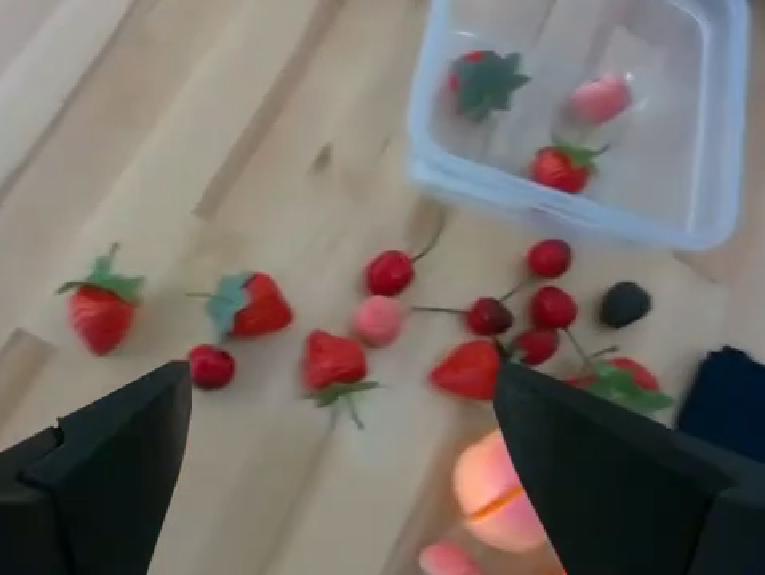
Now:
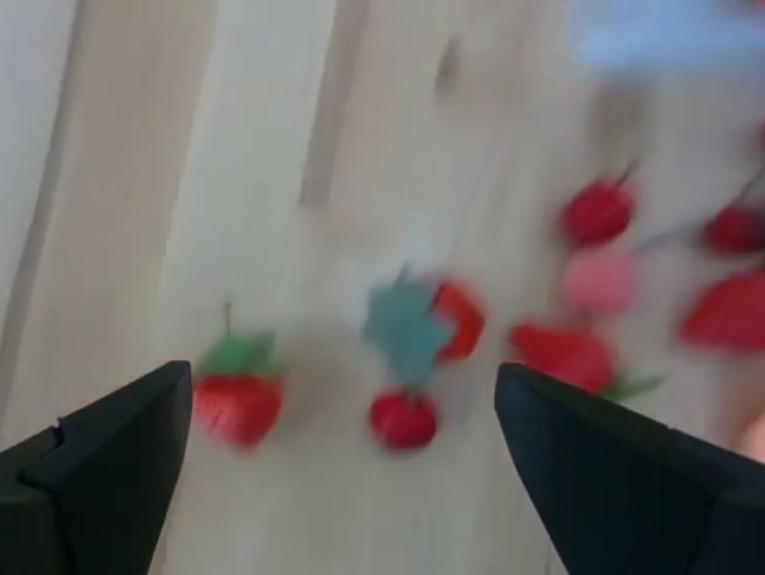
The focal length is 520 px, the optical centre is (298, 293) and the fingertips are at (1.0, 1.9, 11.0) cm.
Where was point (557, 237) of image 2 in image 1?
[360, 283]
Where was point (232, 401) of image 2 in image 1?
[95, 305]
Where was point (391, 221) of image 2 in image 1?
[252, 240]
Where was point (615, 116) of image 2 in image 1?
[425, 221]
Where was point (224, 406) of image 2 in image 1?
[88, 306]
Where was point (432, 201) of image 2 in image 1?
[283, 235]
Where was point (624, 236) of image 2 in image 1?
[404, 295]
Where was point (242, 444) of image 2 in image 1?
[95, 348]
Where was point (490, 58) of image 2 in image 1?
[353, 163]
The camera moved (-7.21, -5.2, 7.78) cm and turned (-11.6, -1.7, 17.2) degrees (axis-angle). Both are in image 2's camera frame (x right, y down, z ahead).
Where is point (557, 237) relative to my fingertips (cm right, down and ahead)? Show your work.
Match in image 1: (360, 283)
Lens distortion: small
Without the rotation = (360, 283) rotated by (11.6, 1.7, -17.2) degrees = (356, 156)
Shift in x = 356 - 557 = -201 px
Pixels from centre = 356 - 298 = 58 px
Depth = (focal length × move right - pixels from centre × move ahead) / shift = (520 × (-7.21) - 58 × 7.78) / (-201) = (-3749.2 - 451.24) / (-201) = -4200.44 / (-201) = 20.9 cm
Right of the camera = (x - centre x) × depth / focal length = (557 - 298) × 20.9 / 520 = 10.4 cm
Down from the camera = (y - centre y) × depth / focal length = (237 - 293) × 20.9 / 520 = -2.3 cm
From the fingertips = (right, down, depth) - fingertips = (10.4, -2.3, 20.9) - (1.0, 1.9, 11.0) = (9.4, -4.2, 9.9) cm
Between the fingers? no
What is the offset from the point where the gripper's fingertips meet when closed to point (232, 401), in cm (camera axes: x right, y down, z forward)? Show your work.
Match in image 1: (95, 305)
Lens distortion: small
Without the rotation = (95, 305) rotated by (11.6, 1.7, -17.2) degrees = (108, 258)
Shift in y = 258 - 401 = -143 px
Pixels from centre = 258 - 293 = -35 px
Depth = (focal length × move down - pixels from centre × move ahead) / shift = (520 × (-5.2) - (-35) × 7.78) / (-143) = (-2704 - (-272.3)) / (-143) = -2431.7 / (-143) = 17.0 cm
Right of the camera = (x - centre x) × depth / focal length = (232 - 298) × 17.0 / 520 = -2.2 cm
Down from the camera = (y - centre y) × depth / focal length = (401 - 293) × 17.0 / 520 = 3.5 cm
From the fingertips = (right, down, depth) - fingertips = (-2.2, 3.5, 17.0) - (1.0, 1.9, 11.0) = (-3.2, 1.6, 6.0) cm
Between the fingers? no
